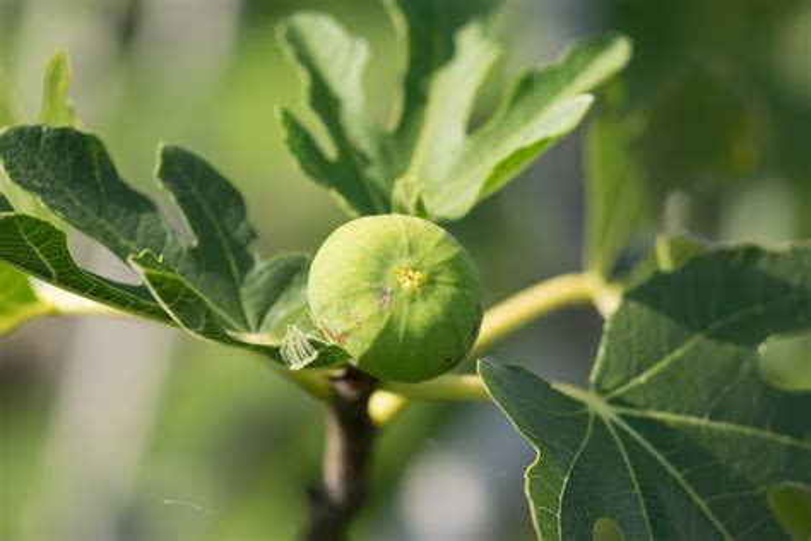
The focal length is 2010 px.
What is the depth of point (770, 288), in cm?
49.9
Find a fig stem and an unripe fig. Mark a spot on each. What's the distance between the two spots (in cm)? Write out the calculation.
Fig stem: pixel (543, 305), depth ≈ 53.4 cm
Unripe fig: pixel (396, 297), depth ≈ 42.0 cm
Offset across the image ≈ 3.9 cm
Depth offset = 53.4 - 42.0 = 11.4 cm
Straight-line distance = √(offset across the image² + depth offset²) = √(3.9² + 11.4²) = 12.0 cm
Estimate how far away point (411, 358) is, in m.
0.42
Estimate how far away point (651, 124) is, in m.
0.61
